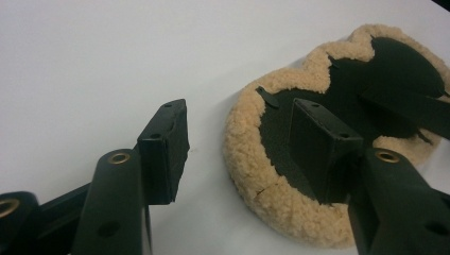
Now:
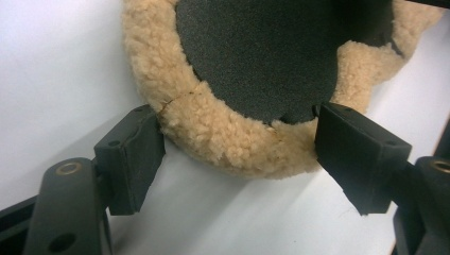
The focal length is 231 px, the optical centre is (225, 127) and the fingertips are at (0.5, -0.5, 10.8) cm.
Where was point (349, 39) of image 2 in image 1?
[381, 135]
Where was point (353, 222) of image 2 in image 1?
out of view
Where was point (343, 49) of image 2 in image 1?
[377, 143]
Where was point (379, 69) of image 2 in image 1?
[411, 156]
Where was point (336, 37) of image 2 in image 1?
[370, 134]
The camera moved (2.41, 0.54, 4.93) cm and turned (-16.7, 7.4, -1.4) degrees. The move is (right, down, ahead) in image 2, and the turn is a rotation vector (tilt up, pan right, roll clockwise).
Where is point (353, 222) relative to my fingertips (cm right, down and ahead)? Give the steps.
Match in image 1: out of view, so can't triangulate
Depth by eye: about 13.7 cm
Right of the camera = (x - centre x) * depth / focal length = (353 - 225) * 13.7 / 231 = 7.6 cm
Down from the camera = (y - centre y) * depth / focal length = (222 - 127) * 13.7 / 231 = 5.6 cm
From the fingertips = (right, down, depth) - fingertips = (7.6, 5.6, 13.7) - (0.5, -0.5, 10.8) = (7.1, 6.1, 2.9) cm
If I closed now, would that point be between the fingertips? no
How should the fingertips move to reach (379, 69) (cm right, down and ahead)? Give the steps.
Match in image 1: (411, 156)
Lens distortion: small
Without the rotation = (411, 156) rotated by (16.7, -7.4, 1.4) degrees = (367, 92)
Disparity in y = 92 - 69 = 23 px
Pixels from centre = 92 - 127 = -35 px
Depth = (focal length * move down - pixels from centre * move ahead) / disparity = (231 * 0.54 - (-35) * 4.93) / 23 = (124.74 - (-172.55)) / 23 = 297.29 / 23 = 12.9 cm
Right of the camera = (x - centre x) * depth / focal length = (379 - 225) * 12.9 / 231 = 8.6 cm
Down from the camera = (y - centre y) * depth / focal length = (69 - 127) * 12.9 / 231 = -3.2 cm
From the fingertips = (right, down, depth) - fingertips = (8.6, -3.2, 12.9) - (0.5, -0.5, 10.8) = (8.1, -2.7, 2.1) cm
If I closed now, would that point be between the fingertips? no
